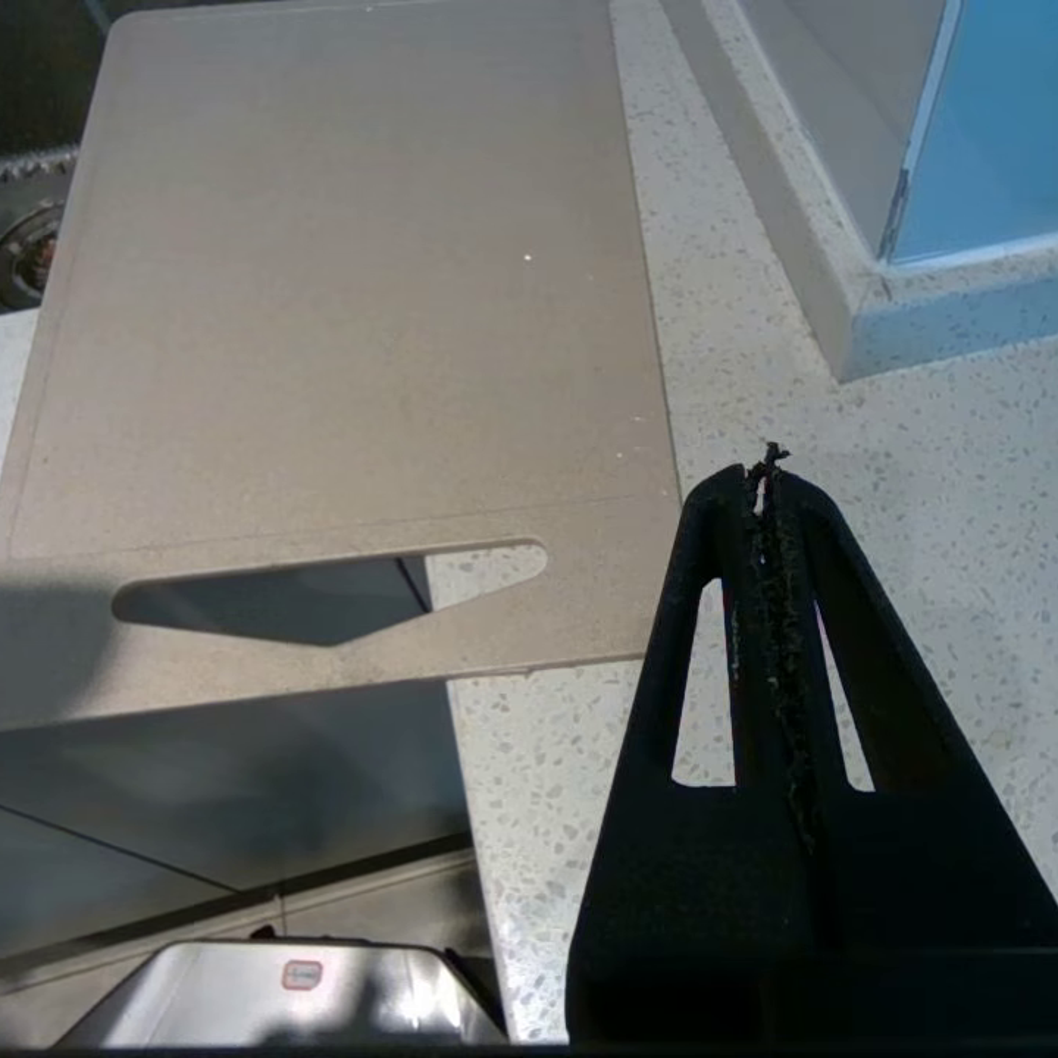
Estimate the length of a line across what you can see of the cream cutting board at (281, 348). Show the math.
True size ≈ 25.8 cm
Edge pixels: (25, 377), (652, 306)
Size in the image = √((652 - 25)² + (377 - 306)²) = 631 px
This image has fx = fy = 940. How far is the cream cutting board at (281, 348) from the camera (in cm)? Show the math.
Distance from the camera = focal length × true size / size in the image = 940 × 25.8 / 631 = 38.4 cm
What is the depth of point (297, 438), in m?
0.367
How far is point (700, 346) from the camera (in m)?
0.391
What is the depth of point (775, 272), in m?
0.410
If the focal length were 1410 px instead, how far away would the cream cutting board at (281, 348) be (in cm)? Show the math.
Distance from the camera = focal length × true size / size in the image = 1410 × 25.8 / 631 = 57.7 cm
